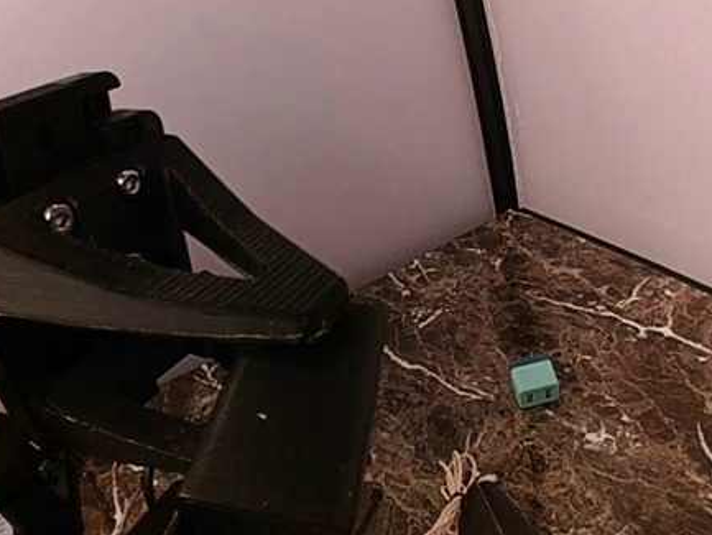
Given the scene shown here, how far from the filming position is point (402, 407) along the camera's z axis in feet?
1.836

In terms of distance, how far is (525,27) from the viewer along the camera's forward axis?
2.273ft

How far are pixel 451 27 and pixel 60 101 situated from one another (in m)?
0.742

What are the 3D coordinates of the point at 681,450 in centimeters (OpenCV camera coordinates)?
(27.9, 16.0, 41.4)

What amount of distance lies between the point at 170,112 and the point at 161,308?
59.0 centimetres

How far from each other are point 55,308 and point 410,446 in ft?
1.487

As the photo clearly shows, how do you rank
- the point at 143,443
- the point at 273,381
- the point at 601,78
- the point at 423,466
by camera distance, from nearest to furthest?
the point at 273,381 → the point at 143,443 → the point at 423,466 → the point at 601,78

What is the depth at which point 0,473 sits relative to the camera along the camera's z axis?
420 mm

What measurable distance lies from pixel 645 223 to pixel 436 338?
1.003 ft

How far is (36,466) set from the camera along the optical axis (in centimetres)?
47.4

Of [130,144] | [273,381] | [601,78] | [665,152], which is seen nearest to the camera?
[273,381]

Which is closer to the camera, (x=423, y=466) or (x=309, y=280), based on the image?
(x=309, y=280)

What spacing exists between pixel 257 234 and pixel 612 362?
0.508 m

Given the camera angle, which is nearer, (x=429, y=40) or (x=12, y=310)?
(x=12, y=310)

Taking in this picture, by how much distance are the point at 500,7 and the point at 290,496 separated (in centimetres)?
78.6

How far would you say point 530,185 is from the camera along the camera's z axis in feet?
2.779

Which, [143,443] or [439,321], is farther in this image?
[439,321]

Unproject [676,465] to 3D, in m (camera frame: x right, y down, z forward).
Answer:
(0.269, 0.169, 0.405)

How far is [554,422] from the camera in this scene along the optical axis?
489 mm

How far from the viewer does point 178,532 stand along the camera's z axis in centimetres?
8.0

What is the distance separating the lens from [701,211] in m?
0.563

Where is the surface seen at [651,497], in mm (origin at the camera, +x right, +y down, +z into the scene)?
(238, 188, 388)

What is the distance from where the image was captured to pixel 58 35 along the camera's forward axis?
0.530m
